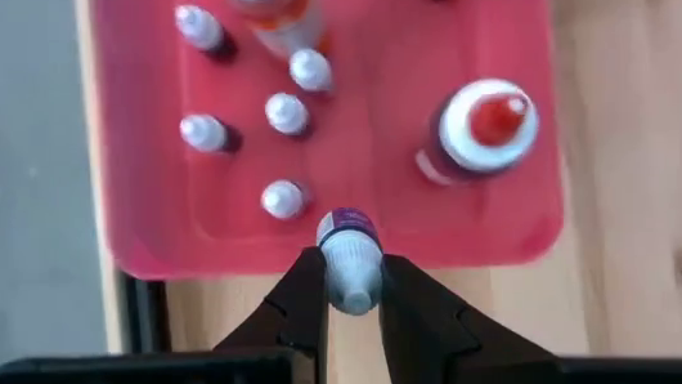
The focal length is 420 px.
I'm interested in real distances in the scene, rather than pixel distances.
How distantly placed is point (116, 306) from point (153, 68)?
13.6 centimetres

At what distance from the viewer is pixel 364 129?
23.2cm

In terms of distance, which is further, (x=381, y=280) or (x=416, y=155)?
(x=416, y=155)

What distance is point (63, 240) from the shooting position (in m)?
1.177

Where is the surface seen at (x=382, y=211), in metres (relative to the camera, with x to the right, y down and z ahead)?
(0.023, 0.011, 0.231)

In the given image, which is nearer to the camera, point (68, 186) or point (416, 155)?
point (416, 155)

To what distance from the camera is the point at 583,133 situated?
0.221m

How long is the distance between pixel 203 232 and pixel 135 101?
0.083 meters

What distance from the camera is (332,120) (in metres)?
0.234

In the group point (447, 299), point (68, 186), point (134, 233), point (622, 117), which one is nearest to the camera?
point (447, 299)

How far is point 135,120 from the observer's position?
0.189 m

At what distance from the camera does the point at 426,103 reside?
0.752 feet

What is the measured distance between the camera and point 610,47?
0.724 feet

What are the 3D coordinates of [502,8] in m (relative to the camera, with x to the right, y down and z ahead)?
(0.085, -0.097, 0.224)

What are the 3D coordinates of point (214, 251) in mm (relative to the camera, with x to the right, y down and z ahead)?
(-73, 34, 236)

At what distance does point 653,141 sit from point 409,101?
124mm

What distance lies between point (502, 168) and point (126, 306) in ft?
0.690

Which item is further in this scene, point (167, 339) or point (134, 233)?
point (167, 339)

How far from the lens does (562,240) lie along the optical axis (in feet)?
0.730

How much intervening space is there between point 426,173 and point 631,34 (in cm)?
12.5

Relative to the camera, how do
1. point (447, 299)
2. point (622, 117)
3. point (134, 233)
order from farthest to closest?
point (622, 117)
point (134, 233)
point (447, 299)

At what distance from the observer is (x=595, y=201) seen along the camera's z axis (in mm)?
220

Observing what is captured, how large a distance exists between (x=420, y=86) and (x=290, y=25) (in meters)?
0.085
